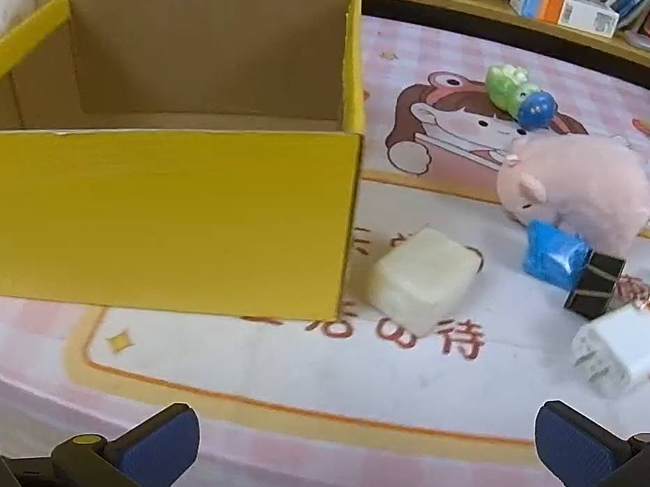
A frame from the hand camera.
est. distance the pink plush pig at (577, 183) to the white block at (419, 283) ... 133 mm
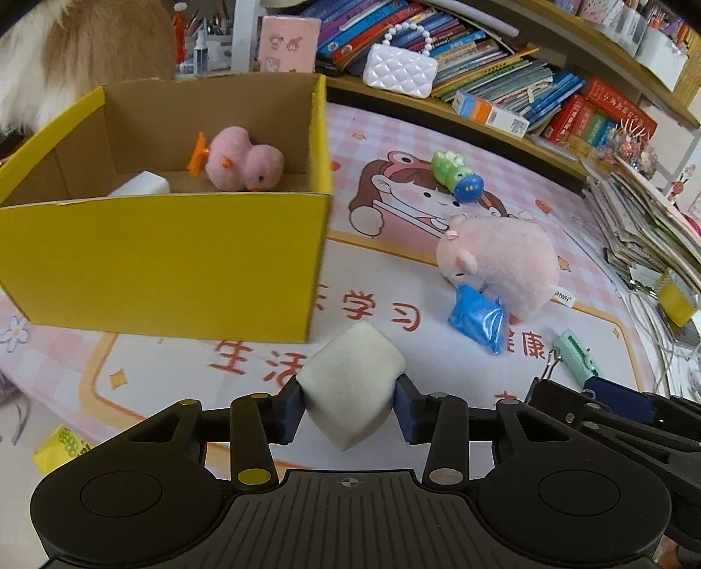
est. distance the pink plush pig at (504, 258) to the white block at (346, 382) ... 168 mm
